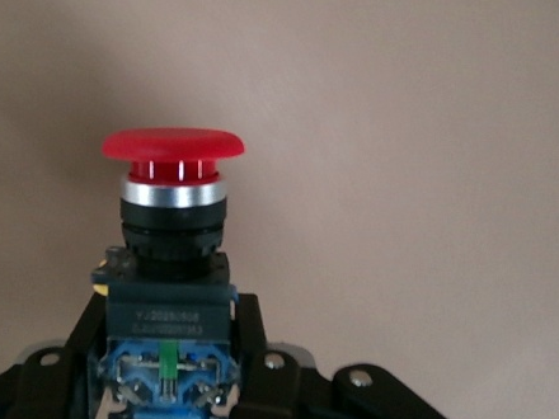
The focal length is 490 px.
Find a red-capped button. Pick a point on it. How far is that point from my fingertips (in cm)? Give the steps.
Where the fingertips would meet: pixel (177, 323), depth ≈ 16.4 cm
Red-capped button: pixel (165, 155), depth ≈ 12.6 cm
Forward = object depth − fingertip depth = 12.6 − 16.4 = -3.8 cm
Right of the fingertips ≈ -0.1 cm
Down from the fingertips ≈ -5.7 cm
Distance = √(forward² + right² + down²) = √((-3.8)² + (-0.1)² + (-5.7)²) = 6.9 cm
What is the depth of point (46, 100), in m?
0.325
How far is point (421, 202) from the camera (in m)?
0.341
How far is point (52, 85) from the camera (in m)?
0.324
